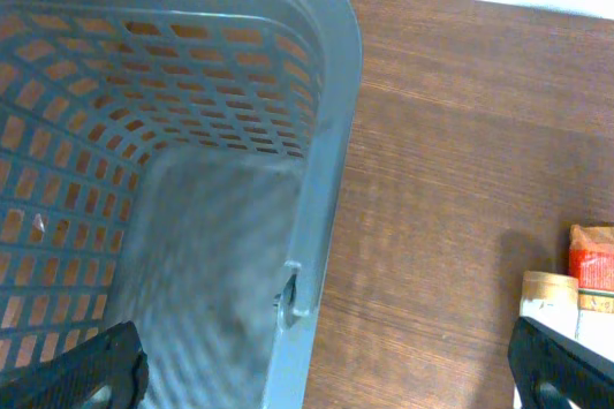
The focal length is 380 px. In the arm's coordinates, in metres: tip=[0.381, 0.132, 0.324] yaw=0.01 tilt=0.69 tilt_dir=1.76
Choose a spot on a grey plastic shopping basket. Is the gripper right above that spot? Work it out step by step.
Grey plastic shopping basket: pixel (157, 111)
Spot straight below the gripper: (370, 304)
Error right in the image ≈ -0.196 m
Error up in the image ≈ 0.181 m
Image right, in the arm's axes = (cos(yaw), sin(yaw)) = (cos(0.01), sin(0.01)) = (1.000, 0.010)
Image up, in the arm's axes = (-sin(yaw), cos(yaw)) = (-0.010, 1.000)
Move = error right · image right + error up · image up = -0.196 · (1.000, 0.010) + 0.181 · (-0.010, 1.000) = (-0.198, 0.179) m
New position = tip + move = (0.381, 0.132) + (-0.198, 0.179) = (0.183, 0.311) m
Length of the move = √((-0.198)² + 0.179²) = 0.267 m
Lined up (within 0.02 m)? 0.267 ≥ 0.02, so no
